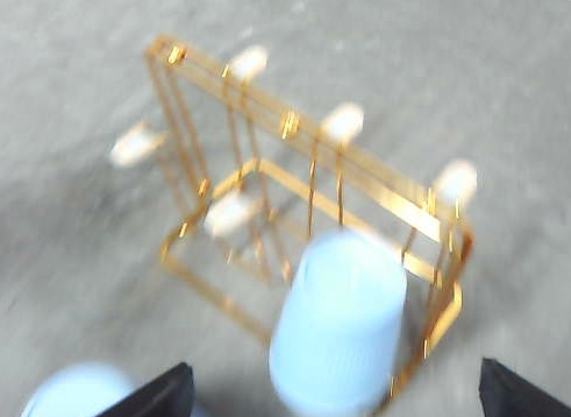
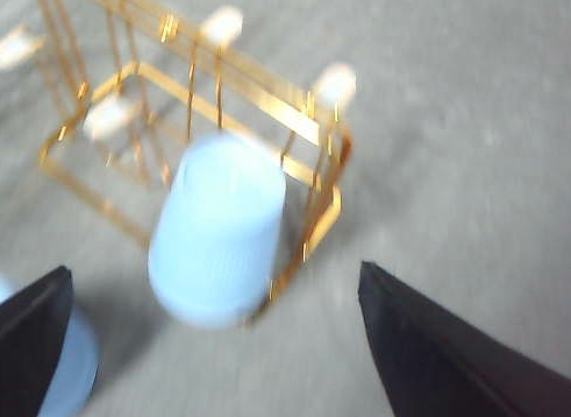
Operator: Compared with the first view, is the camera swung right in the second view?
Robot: yes
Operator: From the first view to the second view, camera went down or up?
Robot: down
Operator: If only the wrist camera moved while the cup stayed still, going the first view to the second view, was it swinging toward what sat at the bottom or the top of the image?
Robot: the bottom
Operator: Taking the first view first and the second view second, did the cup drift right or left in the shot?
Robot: left
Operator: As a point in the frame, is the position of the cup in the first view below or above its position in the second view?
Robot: below
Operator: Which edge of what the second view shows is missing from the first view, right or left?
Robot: right
